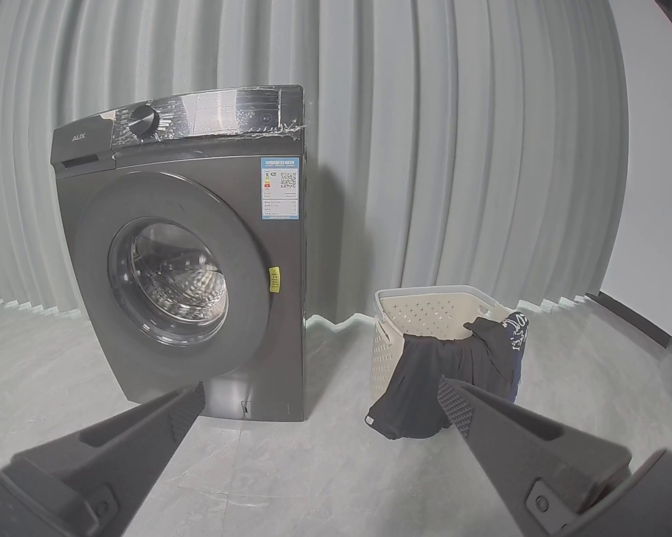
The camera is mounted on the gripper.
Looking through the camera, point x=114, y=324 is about 460 mm away.
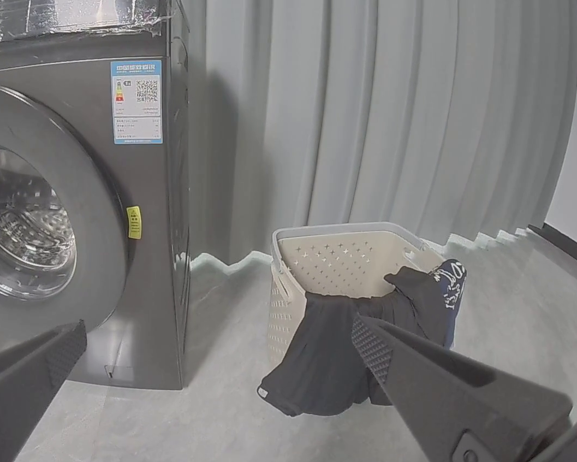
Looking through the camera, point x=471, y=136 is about 1161 mm away.
